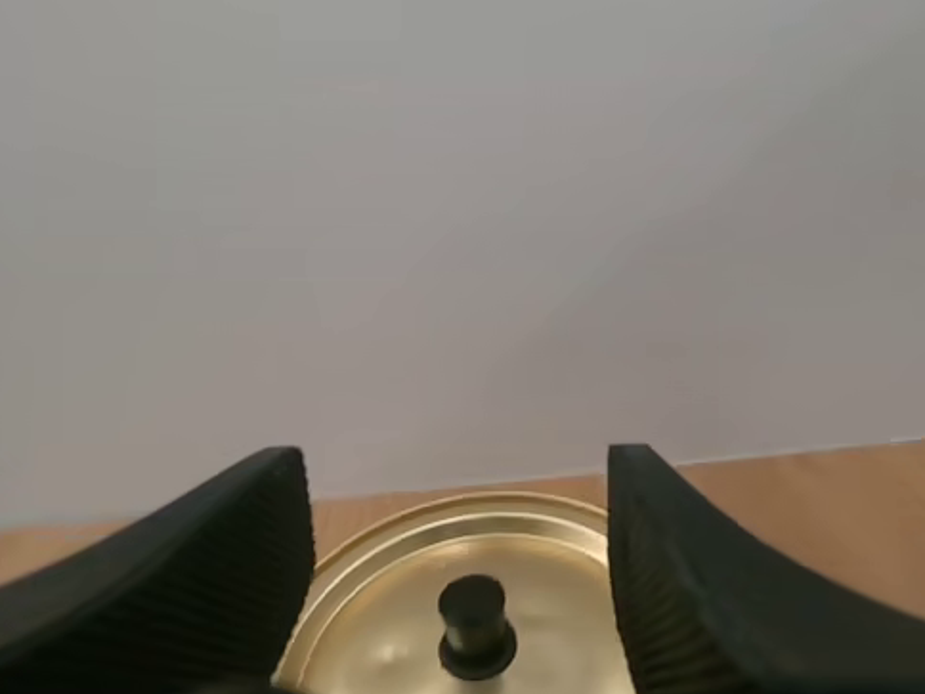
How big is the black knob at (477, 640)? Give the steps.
Real span ≈ 3.2 cm
Edge pixels: (475, 576), (479, 679)
Span in the image = √((479 − 475)² + (679 − 576)²) = 103 px
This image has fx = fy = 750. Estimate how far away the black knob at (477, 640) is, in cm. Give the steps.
Distance = focal length × real span / span in the image = 750 × 3.2 / 103 = 23.3 cm
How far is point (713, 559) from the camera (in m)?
0.07
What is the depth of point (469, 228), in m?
0.41
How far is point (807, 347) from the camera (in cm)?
45.2
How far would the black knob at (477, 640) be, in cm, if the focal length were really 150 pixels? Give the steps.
Distance = focal length × real span / span in the image = 150 × 3.2 / 103 = 4.7 cm
